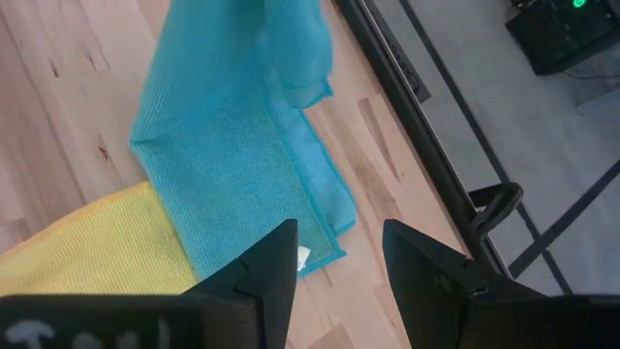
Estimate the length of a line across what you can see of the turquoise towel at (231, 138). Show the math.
Real size ≈ 16.1 cm
Edge pixels: (135, 152), (310, 127)
Size in pixels = √((310 − 135)² + (152 − 127)²) = 177 px
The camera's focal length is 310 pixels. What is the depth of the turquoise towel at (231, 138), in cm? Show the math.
Distance = focal length × real size / size in pixels = 310 × 16.1 / 177 = 28.2 cm
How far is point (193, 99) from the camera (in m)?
0.246
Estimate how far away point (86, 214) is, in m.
0.218
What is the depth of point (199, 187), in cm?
25.7
